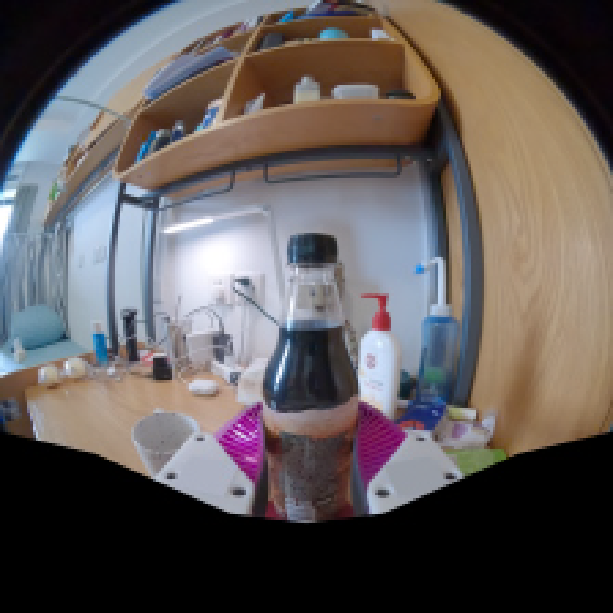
> Tell me how far it is between the point at <239, 269> and the white cup-like vessel near <165, 439>.
About 0.500 m.
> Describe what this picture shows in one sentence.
A gripper with magenta and white fingers is around a black-capped bottle of dark liquid, with a cup, a red-topped pump bottle, cables and other items behind it and wooden shelves above.
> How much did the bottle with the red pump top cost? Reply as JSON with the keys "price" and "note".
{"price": null, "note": "The photo doesn't show what the bottle cost, so I can't tell."}
> Distance of the point at <403, 420> relative to the point at <296, 463>?
About 0.280 m.
> Say how far the point at <466, 379> is from the white pump dispenser near <379, 357>.
About 0.179 m.
> I want to know how far the white cup-like vessel near <165, 439> is from the camera.
About 0.212 m.
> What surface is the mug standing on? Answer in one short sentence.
It is standing on a light wooden desk.
